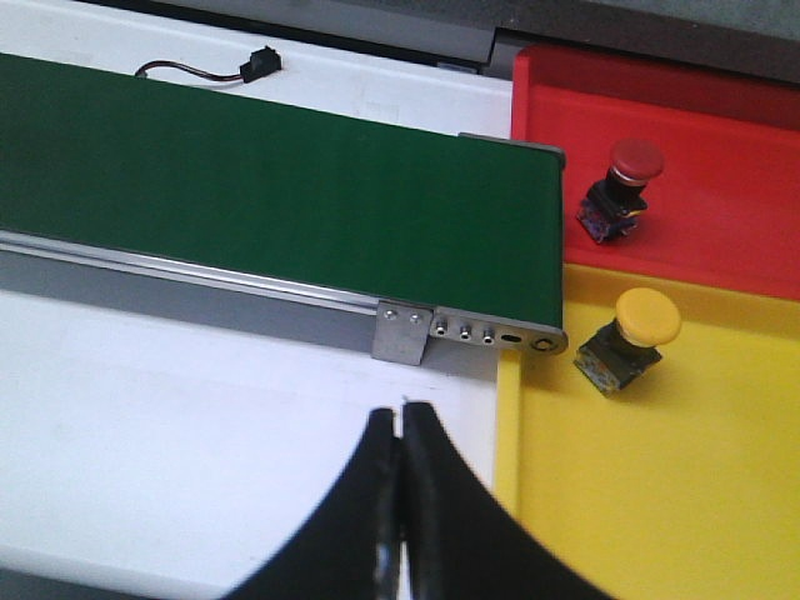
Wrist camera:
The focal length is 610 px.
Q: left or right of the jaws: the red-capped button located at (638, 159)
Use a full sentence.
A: To reach the red-capped button located at (638, 159), the hand has to go right.
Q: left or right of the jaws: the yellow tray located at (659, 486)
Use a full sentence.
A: To reach the yellow tray located at (659, 486), the hand has to go right.
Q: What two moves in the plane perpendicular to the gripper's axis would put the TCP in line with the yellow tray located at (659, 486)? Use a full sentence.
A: The in-plane displacement from the gripper axis to the yellow tray located at (659, 486) amounts to 15.7 centimeters to the right and 17.8 centimeters down.
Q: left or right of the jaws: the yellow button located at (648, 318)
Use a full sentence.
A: To reach the yellow button located at (648, 318), the hand has to go right.
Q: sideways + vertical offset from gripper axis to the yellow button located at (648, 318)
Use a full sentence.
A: The in-plane displacement from the gripper axis to the yellow button located at (648, 318) amounts to 14.2 centimeters to the right and 7.3 centimeters down.
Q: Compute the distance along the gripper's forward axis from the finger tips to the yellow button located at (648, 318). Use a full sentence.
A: The approach-axis offset between the TCP and the yellow button located at (648, 318) is 23.4 centimeters.
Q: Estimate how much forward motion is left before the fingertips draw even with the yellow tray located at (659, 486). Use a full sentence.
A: The gripper's remaining advance to be level with the yellow tray located at (659, 486) is 21.6 centimeters.
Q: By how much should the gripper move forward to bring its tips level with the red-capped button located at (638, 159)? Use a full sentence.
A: Measured along the approach axis, the fingertips are short of the red-capped button located at (638, 159) by 34.0 centimeters.
